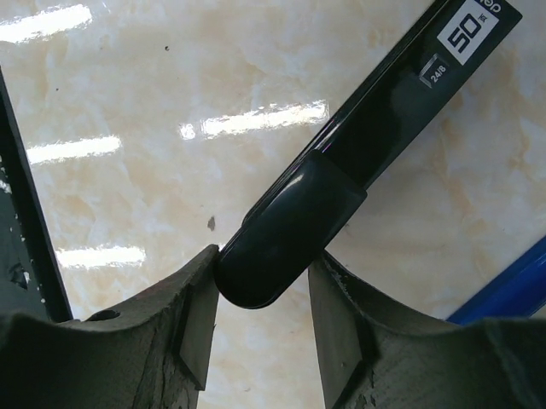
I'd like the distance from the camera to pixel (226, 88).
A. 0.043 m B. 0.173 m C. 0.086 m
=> B. 0.173 m
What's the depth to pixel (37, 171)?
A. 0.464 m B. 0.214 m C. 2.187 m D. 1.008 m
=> B. 0.214 m
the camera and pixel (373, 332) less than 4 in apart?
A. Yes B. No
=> A. Yes
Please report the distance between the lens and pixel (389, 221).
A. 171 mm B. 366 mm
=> A. 171 mm
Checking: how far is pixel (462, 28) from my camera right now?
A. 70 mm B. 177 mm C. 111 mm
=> C. 111 mm
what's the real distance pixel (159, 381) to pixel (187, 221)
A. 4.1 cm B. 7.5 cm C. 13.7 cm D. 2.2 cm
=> C. 13.7 cm
